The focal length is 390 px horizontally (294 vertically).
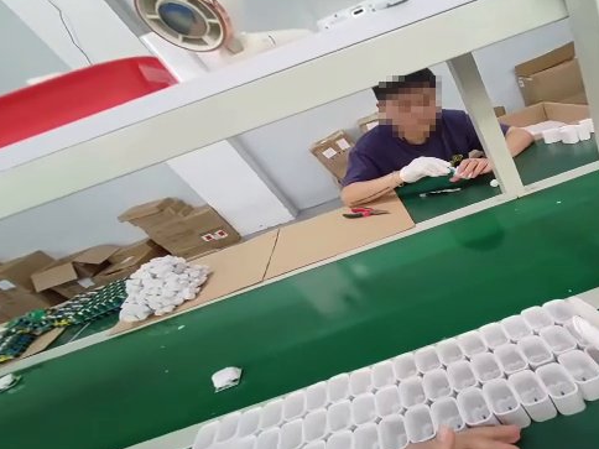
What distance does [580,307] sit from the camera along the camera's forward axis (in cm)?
34.9

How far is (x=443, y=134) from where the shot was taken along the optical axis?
1134 mm

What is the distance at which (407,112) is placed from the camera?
103.9 cm

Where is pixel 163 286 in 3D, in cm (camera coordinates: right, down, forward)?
(-31.0, 20.1, 109.9)

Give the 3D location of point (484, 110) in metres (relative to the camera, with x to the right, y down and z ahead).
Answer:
(0.333, -0.283, 0.674)

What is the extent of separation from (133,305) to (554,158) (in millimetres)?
1255

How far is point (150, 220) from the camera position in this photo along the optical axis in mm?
4315

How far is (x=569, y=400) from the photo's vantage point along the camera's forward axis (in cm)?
29.8

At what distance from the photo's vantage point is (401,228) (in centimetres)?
88.9

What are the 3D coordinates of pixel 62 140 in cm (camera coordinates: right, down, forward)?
(-16.8, -8.3, 37.2)

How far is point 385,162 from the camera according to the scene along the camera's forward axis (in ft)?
3.861

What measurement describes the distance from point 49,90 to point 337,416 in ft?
1.511

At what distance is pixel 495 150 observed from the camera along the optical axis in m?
0.723

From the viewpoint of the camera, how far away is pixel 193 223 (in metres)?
4.177
